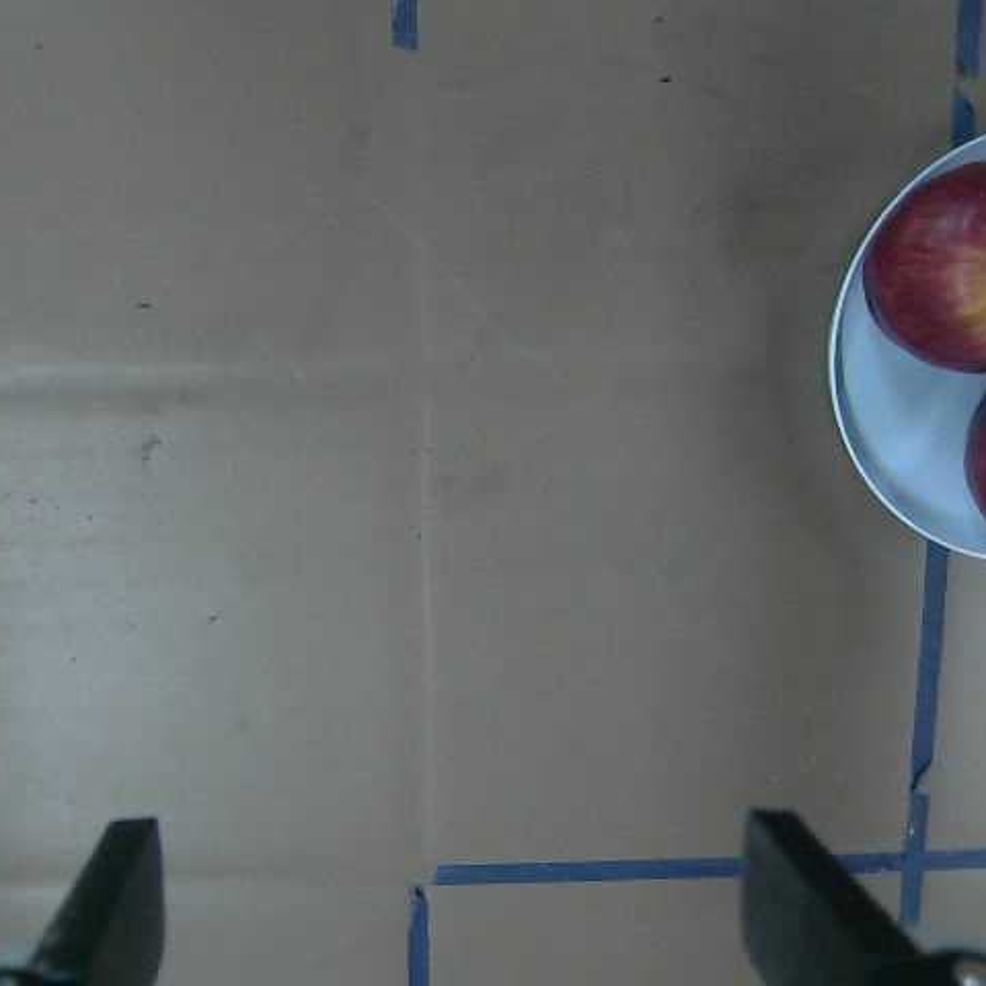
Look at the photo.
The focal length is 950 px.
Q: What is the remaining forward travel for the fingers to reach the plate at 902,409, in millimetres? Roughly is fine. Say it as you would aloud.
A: Two hundred sixty millimetres
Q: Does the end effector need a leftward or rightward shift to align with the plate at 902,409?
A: Right
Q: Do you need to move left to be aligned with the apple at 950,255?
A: Nope
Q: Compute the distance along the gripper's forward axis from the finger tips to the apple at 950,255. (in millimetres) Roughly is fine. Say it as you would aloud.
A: One hundred ninety-four millimetres
